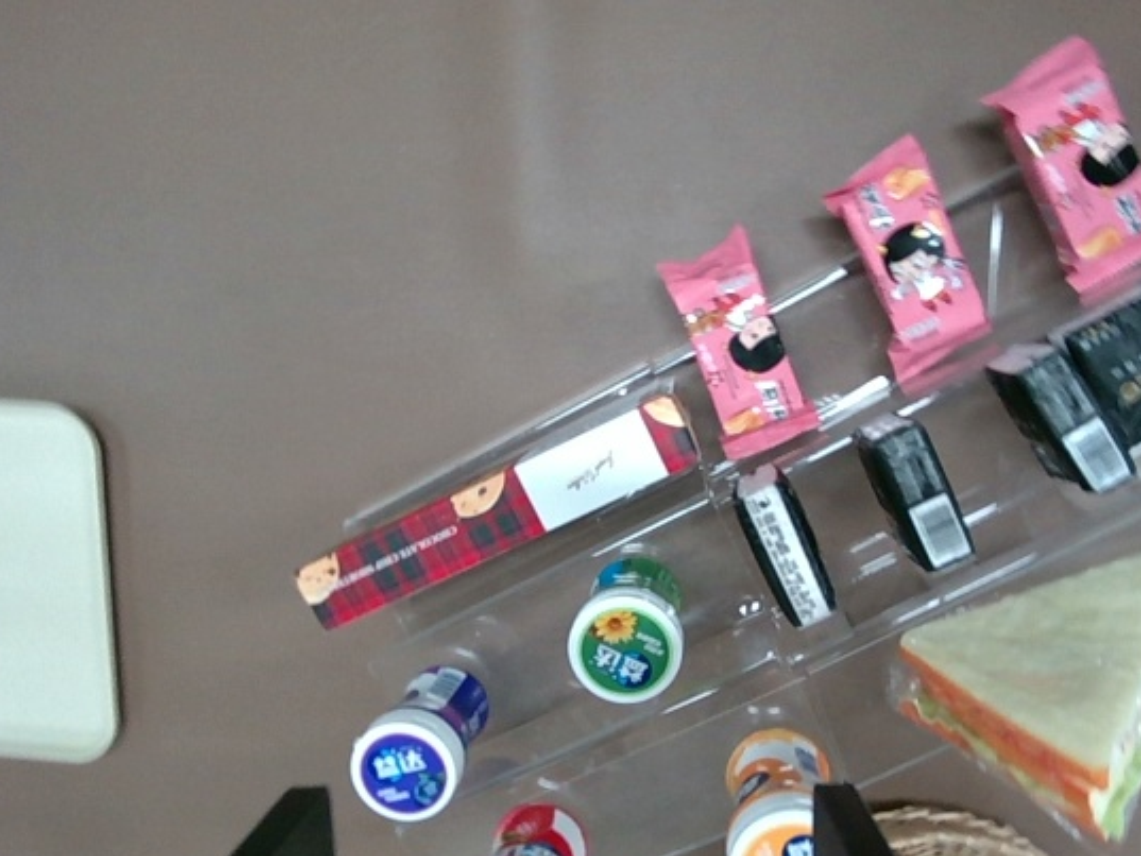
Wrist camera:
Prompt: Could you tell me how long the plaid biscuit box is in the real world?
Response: 9.2 inches

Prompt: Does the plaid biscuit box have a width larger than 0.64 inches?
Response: yes

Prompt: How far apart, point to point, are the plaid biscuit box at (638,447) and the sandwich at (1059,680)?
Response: 8.8 inches

